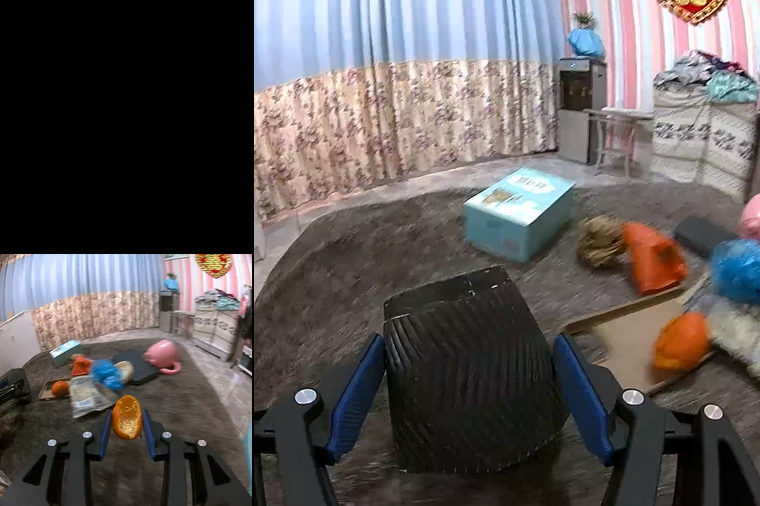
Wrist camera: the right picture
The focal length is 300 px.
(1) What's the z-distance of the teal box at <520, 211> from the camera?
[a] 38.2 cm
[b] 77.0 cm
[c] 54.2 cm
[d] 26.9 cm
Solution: d
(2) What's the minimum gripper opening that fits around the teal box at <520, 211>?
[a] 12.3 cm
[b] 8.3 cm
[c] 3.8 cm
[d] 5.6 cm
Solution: b
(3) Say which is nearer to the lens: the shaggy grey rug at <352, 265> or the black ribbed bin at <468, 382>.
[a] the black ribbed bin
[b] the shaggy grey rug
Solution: a
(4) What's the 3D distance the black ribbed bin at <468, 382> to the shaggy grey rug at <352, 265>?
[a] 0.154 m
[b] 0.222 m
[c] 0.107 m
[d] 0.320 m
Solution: b
